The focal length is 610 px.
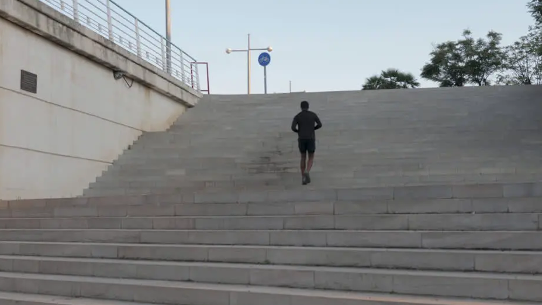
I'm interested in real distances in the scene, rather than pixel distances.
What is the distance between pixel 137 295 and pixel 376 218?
9.71ft

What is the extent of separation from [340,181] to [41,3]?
738 centimetres

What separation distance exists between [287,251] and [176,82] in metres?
13.6

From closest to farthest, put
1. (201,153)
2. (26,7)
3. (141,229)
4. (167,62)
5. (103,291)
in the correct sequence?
1. (103,291)
2. (141,229)
3. (26,7)
4. (201,153)
5. (167,62)

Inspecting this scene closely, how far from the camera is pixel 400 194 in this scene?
28.4ft

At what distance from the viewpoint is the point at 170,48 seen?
823 inches

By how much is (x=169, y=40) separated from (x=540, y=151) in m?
15.6

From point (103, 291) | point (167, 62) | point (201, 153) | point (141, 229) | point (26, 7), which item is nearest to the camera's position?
point (103, 291)

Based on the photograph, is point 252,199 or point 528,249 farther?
point 252,199

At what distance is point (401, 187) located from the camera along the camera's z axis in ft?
28.3

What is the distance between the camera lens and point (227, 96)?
22.0 m

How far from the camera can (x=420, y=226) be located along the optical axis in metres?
7.23

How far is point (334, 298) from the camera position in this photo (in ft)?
19.2

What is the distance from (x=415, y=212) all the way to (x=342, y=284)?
1908mm

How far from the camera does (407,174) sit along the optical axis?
12112 millimetres

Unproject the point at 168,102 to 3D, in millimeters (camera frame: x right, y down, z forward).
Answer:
(-3224, -1578, 19480)

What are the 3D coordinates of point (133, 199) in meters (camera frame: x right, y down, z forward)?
(-2.29, 0.78, 10.38)

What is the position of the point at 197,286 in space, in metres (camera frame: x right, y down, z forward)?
(-0.81, 1.49, 6.87)

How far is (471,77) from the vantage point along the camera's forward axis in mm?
43155

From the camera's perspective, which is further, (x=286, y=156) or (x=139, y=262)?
(x=286, y=156)

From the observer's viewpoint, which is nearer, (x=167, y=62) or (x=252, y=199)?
(x=252, y=199)

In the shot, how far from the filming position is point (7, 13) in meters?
12.4

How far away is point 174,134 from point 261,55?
19.8 metres
